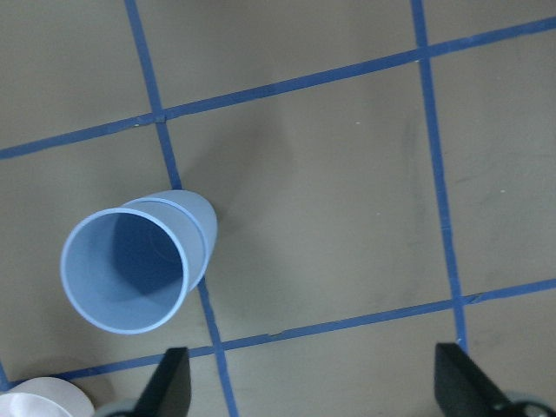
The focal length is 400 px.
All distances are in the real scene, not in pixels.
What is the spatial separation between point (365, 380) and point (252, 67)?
33.0cm

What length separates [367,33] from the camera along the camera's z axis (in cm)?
34.8

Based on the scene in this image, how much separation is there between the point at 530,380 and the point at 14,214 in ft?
1.79

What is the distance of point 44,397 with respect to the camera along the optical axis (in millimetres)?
392

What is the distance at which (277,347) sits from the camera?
41.1cm

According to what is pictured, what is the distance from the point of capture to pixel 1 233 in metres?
0.40

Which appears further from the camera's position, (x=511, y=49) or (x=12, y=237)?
(x=12, y=237)

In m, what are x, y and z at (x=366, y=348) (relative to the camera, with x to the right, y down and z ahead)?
(0.084, 0.146, 0.409)

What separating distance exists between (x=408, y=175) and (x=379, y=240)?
0.07 metres

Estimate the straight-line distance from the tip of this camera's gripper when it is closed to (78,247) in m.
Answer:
0.19

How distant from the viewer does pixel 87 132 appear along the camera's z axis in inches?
14.66

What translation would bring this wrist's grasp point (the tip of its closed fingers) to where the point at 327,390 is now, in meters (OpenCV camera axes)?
(0.036, 0.133, 0.260)

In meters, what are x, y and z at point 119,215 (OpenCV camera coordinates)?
(-0.124, 0.007, 0.304)

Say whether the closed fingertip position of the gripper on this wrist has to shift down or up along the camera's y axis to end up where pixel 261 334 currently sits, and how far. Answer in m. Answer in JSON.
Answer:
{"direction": "down", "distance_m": 0.071}

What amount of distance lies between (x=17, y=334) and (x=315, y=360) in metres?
0.31

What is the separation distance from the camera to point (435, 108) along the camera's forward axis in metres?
0.36

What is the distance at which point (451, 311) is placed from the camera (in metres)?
0.40

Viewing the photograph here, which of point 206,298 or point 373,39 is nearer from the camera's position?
point 373,39

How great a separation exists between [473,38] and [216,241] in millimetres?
295

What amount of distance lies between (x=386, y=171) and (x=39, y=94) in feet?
1.07

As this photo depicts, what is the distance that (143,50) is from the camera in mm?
356

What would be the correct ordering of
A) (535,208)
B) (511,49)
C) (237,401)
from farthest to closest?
(237,401) → (535,208) → (511,49)

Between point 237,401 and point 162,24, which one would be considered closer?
point 162,24

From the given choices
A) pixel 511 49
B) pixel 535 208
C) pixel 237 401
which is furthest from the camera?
pixel 237 401

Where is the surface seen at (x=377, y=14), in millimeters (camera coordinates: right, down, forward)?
(81, -165, 345)

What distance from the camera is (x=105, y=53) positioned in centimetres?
35.7

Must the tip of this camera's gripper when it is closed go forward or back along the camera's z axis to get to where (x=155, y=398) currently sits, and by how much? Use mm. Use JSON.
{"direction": "back", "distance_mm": 48}
